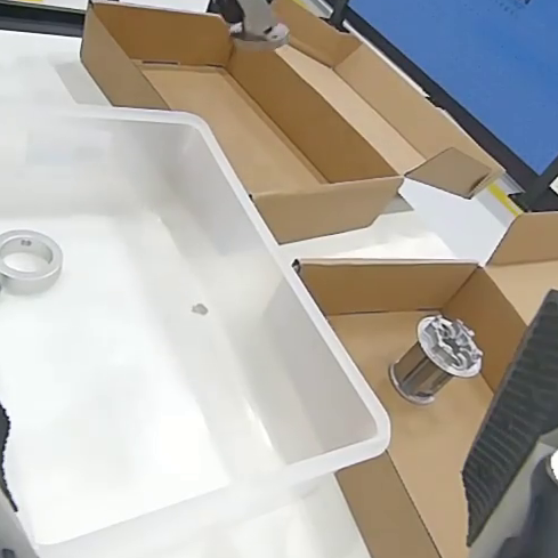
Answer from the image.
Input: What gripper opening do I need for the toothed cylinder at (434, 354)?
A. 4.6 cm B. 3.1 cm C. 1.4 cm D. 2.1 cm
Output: A
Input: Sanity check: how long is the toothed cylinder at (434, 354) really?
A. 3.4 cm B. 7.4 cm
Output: B
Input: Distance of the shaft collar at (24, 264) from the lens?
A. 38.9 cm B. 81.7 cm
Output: A
